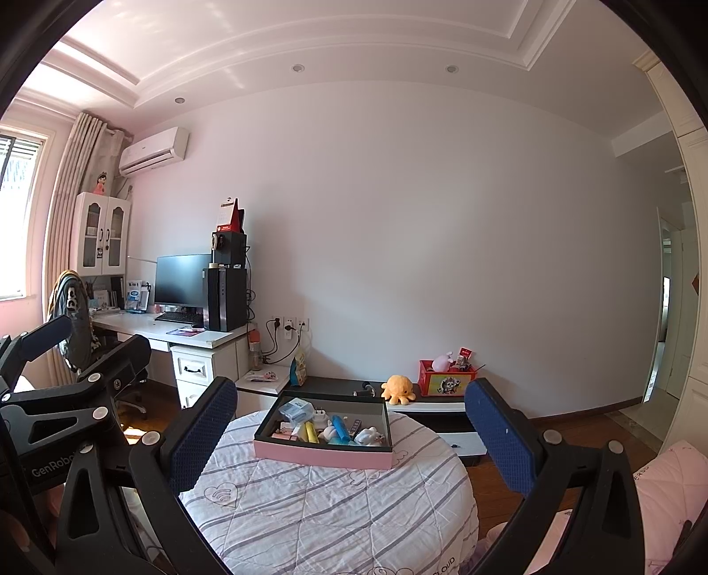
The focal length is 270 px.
[request] Find which of the striped quilt near (328,518) and the pink-sided box near (319,456) lies farther from the camera.
[reply] I think the pink-sided box.
[request] Please report the distance between the lens and the orange plush octopus near (397,388).
[reply] The depth is 4.7 ft.
[request] Can you estimate how far the orange plush octopus near (397,388) is from the striped quilt near (328,518)?
[reply] Estimated: 3.7 ft.
[request] Please report the distance between the lens and the red toy bin near (445,381).
[reply] I'd estimate 4.9 ft.
[request] Figure out the depth difference between the spot at pixel (446,180) and the closer blue tube near (340,428)
[reply] The spot at pixel (446,180) is farther by 3.4 ft.
[request] Looking at this photo, what's the depth of the spot at pixel (340,107)?
[reply] Depth: 5.3 ft.
[request] Which has the larger distance to the camera, the spot at pixel (231,260) or the yellow bar near (311,432)?
[reply] The spot at pixel (231,260), by depth.
